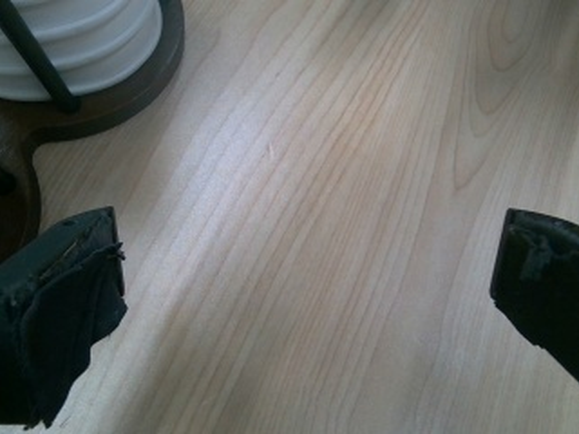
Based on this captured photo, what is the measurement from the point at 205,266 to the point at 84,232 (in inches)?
2.80

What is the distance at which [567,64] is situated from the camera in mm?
214

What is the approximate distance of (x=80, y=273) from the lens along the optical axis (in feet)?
0.235

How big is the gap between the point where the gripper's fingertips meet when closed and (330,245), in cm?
4.5

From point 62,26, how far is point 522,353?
0.199 metres

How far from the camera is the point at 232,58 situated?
0.585 feet

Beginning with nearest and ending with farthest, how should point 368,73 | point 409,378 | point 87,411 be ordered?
point 87,411 → point 409,378 → point 368,73

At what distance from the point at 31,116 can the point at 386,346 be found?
0.515 ft

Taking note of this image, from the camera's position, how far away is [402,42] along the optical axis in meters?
0.200

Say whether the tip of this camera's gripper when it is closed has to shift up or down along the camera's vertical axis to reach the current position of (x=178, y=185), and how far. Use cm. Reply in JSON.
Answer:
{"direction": "up", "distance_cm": 2.0}

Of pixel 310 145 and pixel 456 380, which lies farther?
pixel 310 145

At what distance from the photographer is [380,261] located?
0.158 metres

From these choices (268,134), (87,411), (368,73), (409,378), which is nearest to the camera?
(87,411)

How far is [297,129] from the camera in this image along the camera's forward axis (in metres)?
0.172

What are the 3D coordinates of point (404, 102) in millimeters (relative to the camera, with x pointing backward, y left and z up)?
(-187, -53, 54)

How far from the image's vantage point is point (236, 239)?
5.93 inches

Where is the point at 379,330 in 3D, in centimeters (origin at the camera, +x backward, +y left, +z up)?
(-14.9, -3.3, -4.2)

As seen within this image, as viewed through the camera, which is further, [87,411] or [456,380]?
[456,380]

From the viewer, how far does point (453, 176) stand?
0.584ft

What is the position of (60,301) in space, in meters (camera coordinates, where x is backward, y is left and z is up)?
(-0.066, 0.040, -0.015)

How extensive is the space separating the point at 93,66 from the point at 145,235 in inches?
2.52

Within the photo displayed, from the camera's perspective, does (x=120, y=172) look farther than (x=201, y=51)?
No

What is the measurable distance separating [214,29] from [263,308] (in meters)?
0.130

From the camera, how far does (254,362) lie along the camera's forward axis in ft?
0.450

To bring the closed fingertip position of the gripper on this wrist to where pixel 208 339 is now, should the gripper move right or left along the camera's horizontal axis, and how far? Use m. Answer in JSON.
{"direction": "left", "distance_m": 0.031}

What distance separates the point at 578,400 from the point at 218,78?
0.194 m

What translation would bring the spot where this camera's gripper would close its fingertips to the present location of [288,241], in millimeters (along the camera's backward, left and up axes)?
(-40, 3, -2)
